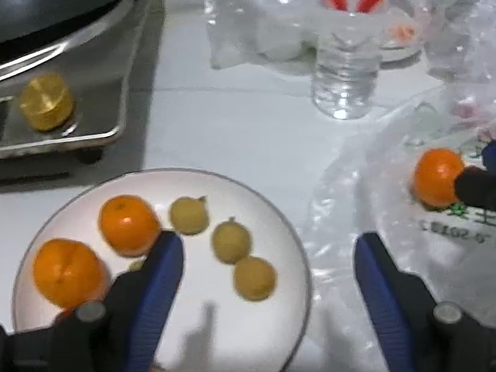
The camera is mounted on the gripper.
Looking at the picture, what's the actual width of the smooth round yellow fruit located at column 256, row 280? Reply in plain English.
The real width of the smooth round yellow fruit located at column 256, row 280 is roughly 1.0 inches.
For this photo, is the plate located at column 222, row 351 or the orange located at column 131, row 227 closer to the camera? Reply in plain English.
Looking at the plate located at column 222, row 351 and the orange located at column 131, row 227, what sits nearer the lens is the plate.
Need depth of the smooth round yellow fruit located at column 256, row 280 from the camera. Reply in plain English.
In camera coordinates, the smooth round yellow fruit located at column 256, row 280 has a depth of 7.9 inches.
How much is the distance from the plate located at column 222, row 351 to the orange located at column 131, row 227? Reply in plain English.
The estimated distance from the orange located at column 131, row 227 to the plate located at column 222, row 351 is 3.6 inches.
